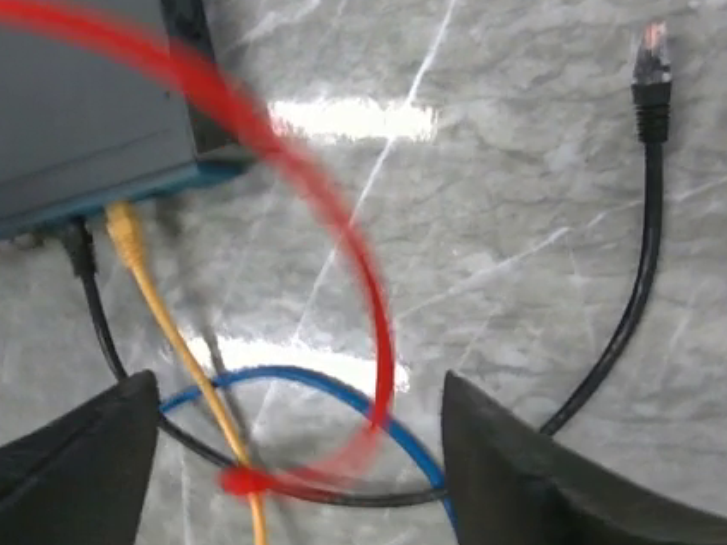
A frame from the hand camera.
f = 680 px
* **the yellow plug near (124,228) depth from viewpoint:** 31cm
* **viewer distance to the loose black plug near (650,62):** 25cm
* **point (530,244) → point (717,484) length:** 12cm
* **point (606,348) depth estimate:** 28cm
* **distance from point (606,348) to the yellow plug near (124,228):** 22cm
